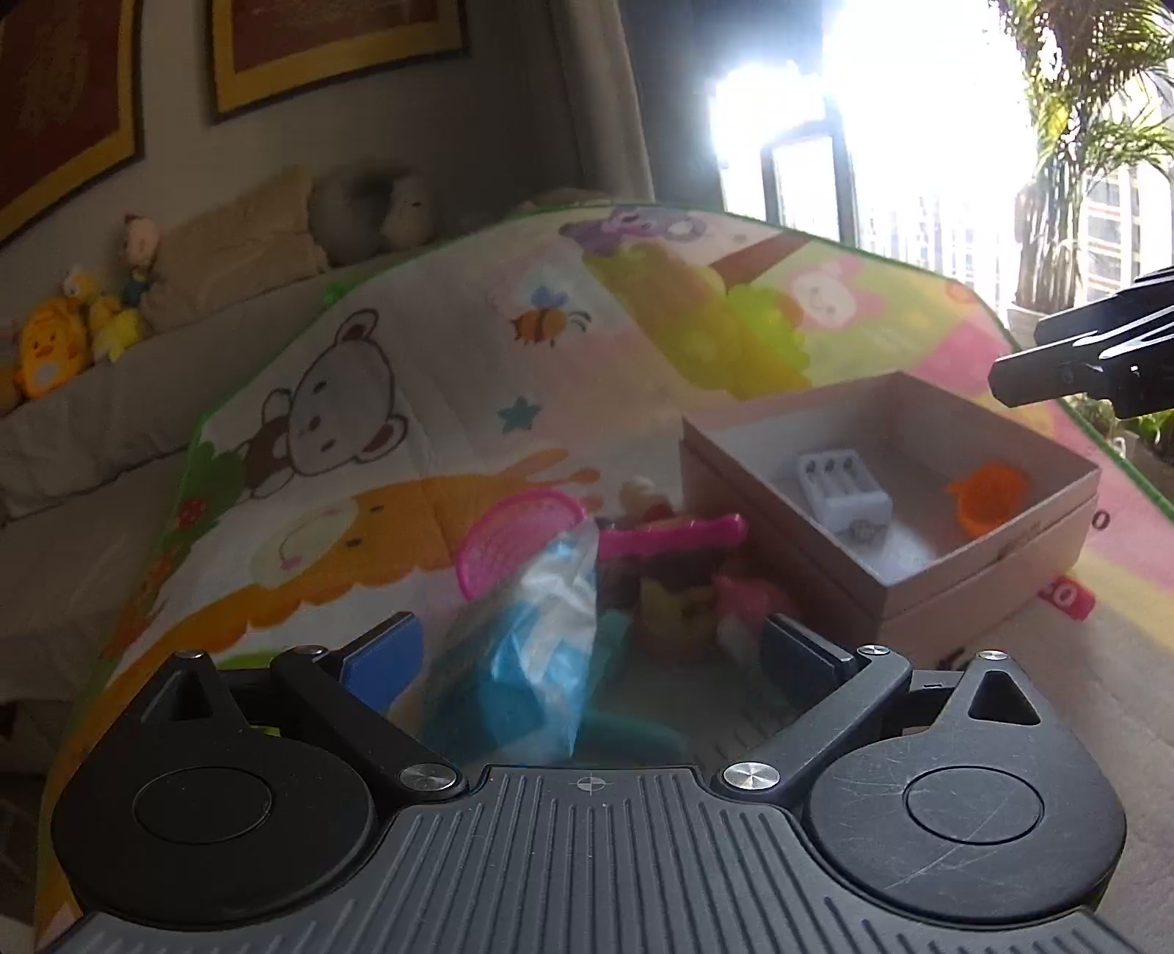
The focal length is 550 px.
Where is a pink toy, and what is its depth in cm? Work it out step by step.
Position in the image: (519, 525)
Endpoints: (456, 575), (564, 493)
Apparent size = √((564 - 456)² + (575 - 493)²) = 136 px
Actual size ≈ 7.8 cm
Distance from the camera = focal length · actual size / apparent size = 550 · 7.8 / 136 = 31.5 cm
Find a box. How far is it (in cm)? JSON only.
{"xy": [923, 588], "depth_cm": 18.1}
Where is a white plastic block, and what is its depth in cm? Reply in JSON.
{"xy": [845, 498], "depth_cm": 32.4}
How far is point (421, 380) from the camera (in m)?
0.590
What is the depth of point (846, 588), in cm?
19.9
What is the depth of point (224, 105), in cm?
91.4
